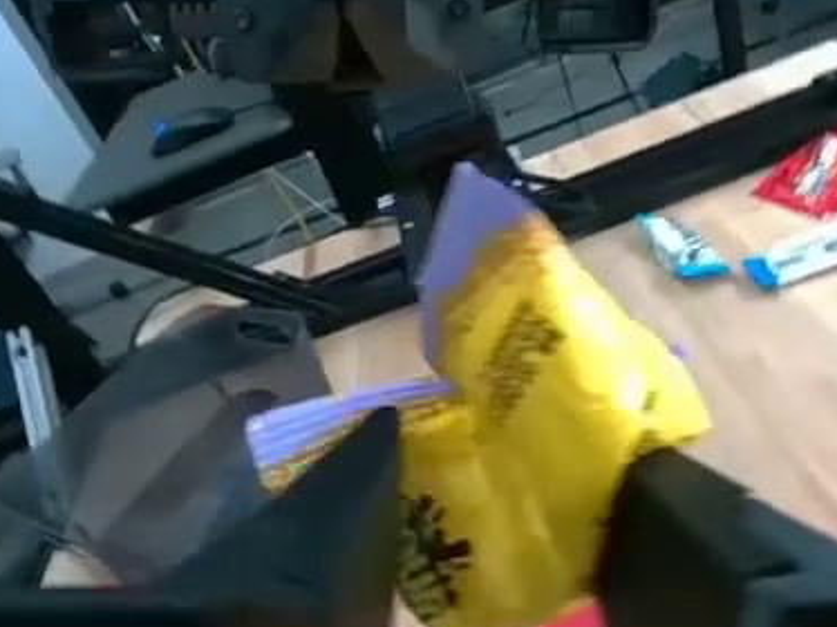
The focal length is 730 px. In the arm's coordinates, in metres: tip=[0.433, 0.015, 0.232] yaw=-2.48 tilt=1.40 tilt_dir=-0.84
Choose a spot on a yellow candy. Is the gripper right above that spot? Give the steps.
Yellow candy: at (538, 413)
Going straight down, the gripper lands at: (497, 433)
Error right in the picture ≈ 0.008 m
Error up in the picture ≈ -0.015 m (measured in the arm's xy plane; from this camera angle, the point appears above the landing spot)
Picture right, in the arm's axes = (cos(yaw), sin(yaw)) = (cos(-2.48), sin(-2.48)) = (-0.789, -0.614)
Picture up, in the arm's axes = (-sin(yaw), cos(yaw)) = (0.614, -0.789)
Move = error right · picture right + error up · picture up = 0.008 · (-0.789, -0.614) + (-0.015) · (0.614, -0.789) = (-0.016, 0.007) m
Goal = tip + move = (0.433, 0.015) + (-0.016, 0.007) = (0.417, 0.022) m
Distance to move = √((-0.016)² + 0.007²) = 0.017 m
Lined up (within 0.02 m)? 0.017 < 0.02, so yes
